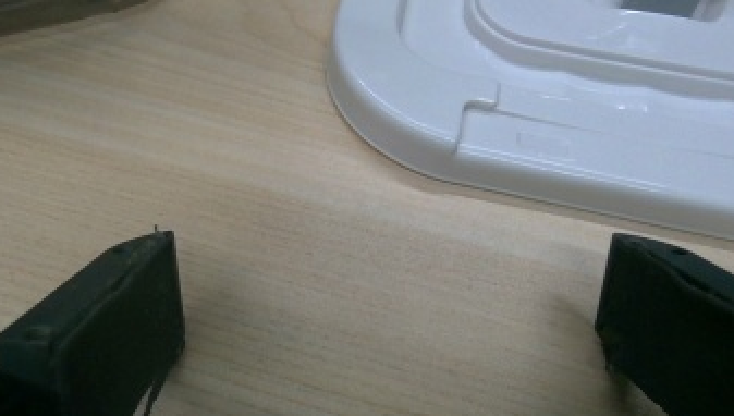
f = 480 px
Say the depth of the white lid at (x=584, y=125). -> Around 0.115m
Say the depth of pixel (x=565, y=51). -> Around 0.126m
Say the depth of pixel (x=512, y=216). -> Around 0.113m
